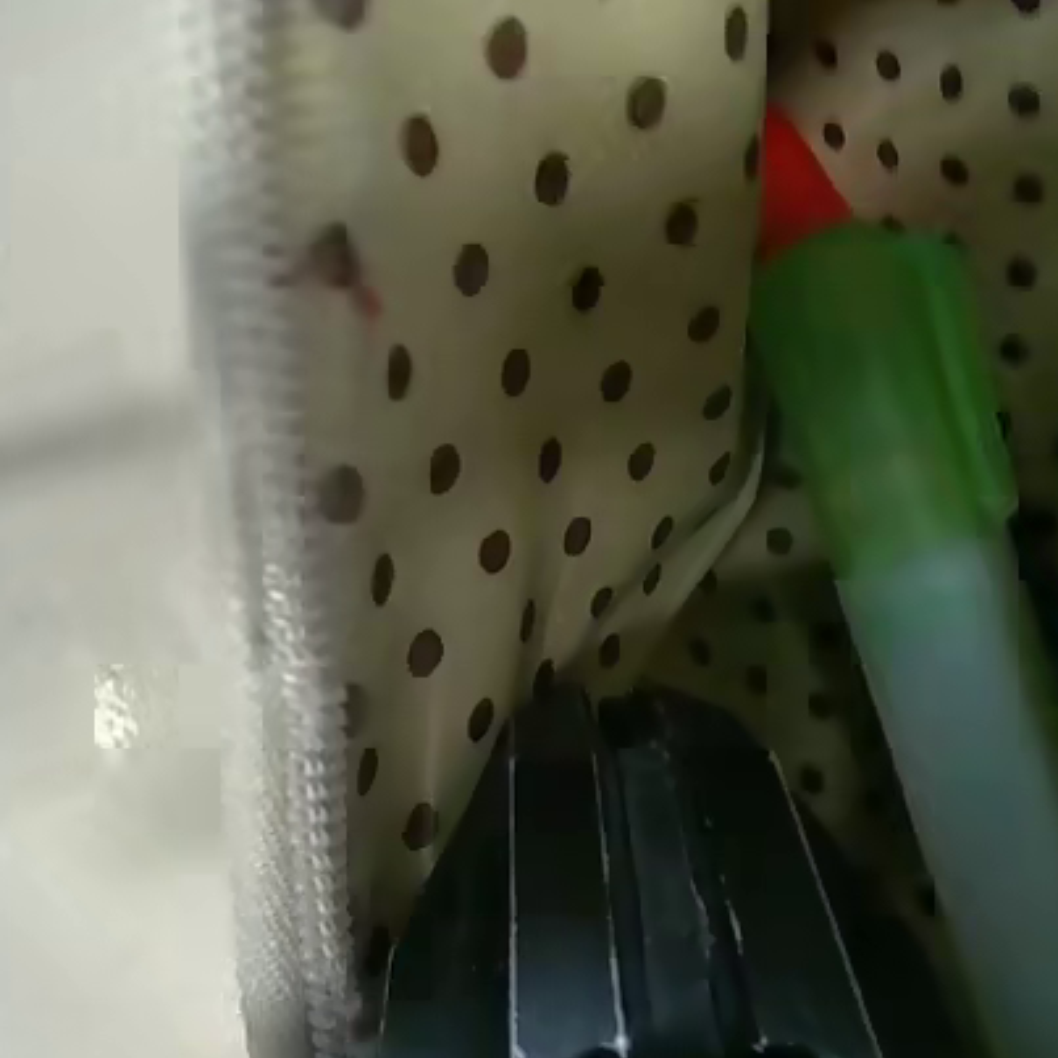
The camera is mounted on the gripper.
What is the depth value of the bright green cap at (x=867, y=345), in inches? 3.4 inches
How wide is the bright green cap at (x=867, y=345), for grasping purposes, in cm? 1.8 centimetres
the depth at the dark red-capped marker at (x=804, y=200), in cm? 9.4 centimetres
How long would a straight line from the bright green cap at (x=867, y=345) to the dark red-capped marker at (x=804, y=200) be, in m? 0.017 metres
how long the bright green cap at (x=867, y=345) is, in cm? 2.9 centimetres
